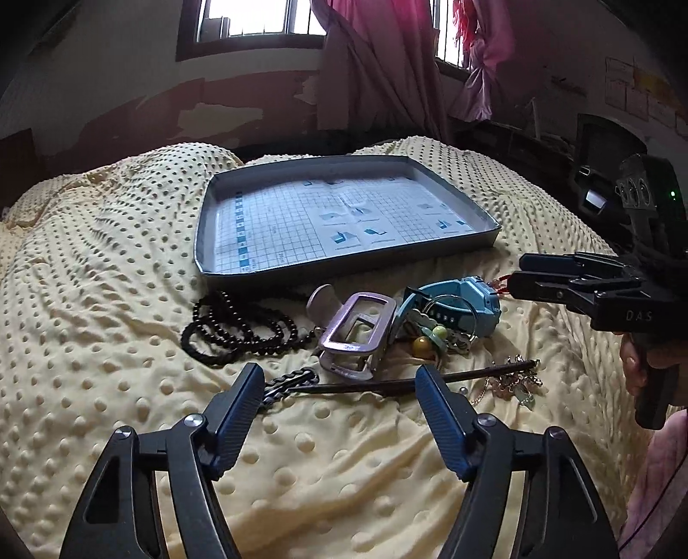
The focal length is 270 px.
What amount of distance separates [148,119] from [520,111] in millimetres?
2038

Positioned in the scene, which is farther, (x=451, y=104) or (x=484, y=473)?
(x=451, y=104)

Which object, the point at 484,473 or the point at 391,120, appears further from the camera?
the point at 391,120

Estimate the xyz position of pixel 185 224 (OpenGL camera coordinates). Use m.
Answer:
(-0.199, 0.097, -0.291)

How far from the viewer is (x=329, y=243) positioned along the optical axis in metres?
0.285

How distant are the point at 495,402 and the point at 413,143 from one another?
633 mm

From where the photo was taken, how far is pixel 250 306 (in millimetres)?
213

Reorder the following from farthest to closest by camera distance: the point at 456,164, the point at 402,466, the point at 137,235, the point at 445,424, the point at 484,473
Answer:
the point at 456,164 > the point at 137,235 > the point at 402,466 > the point at 445,424 > the point at 484,473

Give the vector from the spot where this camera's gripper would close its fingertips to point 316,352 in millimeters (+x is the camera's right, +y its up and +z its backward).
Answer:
(-16, -2, -50)

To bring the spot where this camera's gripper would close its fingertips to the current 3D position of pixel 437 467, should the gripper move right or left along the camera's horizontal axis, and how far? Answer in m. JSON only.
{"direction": "right", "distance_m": 0.051}

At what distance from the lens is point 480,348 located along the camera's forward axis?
18.2 centimetres

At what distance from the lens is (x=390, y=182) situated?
0.408 metres

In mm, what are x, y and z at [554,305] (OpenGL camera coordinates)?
(228, -6, -214)

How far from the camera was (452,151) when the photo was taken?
57.7cm

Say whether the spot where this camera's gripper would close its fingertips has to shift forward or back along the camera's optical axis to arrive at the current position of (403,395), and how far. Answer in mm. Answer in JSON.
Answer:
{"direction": "forward", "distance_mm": 21}

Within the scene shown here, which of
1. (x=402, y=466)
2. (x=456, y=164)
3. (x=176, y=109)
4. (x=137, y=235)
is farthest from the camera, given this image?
(x=176, y=109)

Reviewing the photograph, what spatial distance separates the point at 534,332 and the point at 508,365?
66 mm

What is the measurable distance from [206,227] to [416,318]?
246 millimetres

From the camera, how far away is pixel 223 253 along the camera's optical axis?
266mm

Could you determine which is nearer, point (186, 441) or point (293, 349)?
point (186, 441)

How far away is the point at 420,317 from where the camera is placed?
19.5 centimetres

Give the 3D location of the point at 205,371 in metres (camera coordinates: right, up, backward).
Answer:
(-0.083, -0.044, -0.145)

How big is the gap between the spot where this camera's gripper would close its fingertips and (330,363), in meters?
0.032

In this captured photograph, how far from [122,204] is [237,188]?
192 mm

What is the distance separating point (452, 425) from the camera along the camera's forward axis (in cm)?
7.4

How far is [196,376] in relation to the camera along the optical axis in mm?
139

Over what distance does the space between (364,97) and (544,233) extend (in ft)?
3.393
